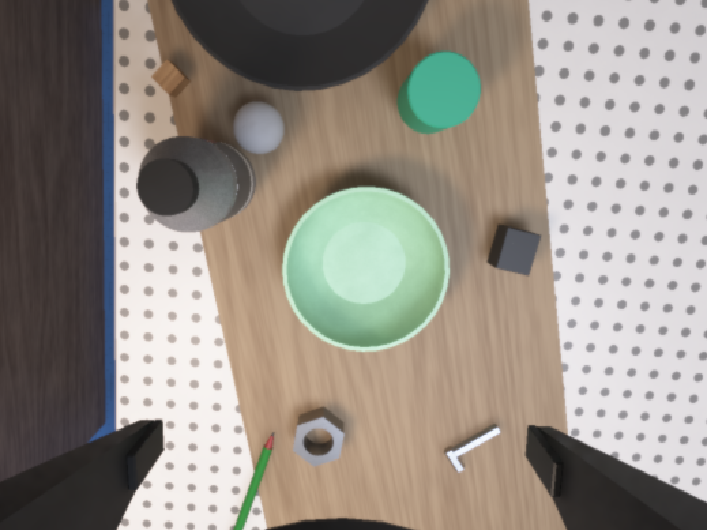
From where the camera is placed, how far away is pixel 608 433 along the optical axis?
470mm

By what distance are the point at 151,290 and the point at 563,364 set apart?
1.119 ft

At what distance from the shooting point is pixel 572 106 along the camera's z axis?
421 mm

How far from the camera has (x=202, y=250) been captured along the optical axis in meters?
0.433

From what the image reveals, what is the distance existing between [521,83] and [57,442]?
1017 millimetres

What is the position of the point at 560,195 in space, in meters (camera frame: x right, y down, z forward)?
(0.161, -0.054, 0.433)

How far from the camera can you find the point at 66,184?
988 millimetres

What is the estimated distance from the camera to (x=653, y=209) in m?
0.437

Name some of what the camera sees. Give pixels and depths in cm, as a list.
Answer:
- cylinder (439, 93): 35.4 cm
- hex key (467, 446): 45.9 cm
- ball (258, 127): 38.3 cm
- bowl (365, 269): 43.5 cm
- block (514, 250): 41.2 cm
- bottle (195, 183): 29.9 cm

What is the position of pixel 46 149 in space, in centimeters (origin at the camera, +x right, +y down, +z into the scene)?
(-50.8, -19.1, 91.6)

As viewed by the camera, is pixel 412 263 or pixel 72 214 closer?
pixel 412 263

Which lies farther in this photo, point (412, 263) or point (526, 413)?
point (526, 413)

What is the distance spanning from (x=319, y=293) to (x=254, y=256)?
5.9 centimetres

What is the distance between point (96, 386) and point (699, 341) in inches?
44.11

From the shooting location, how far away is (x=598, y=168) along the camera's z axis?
43.0 centimetres

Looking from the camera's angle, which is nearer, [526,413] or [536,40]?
[536,40]

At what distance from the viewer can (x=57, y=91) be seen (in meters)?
0.940

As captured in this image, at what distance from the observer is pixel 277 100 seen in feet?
1.361
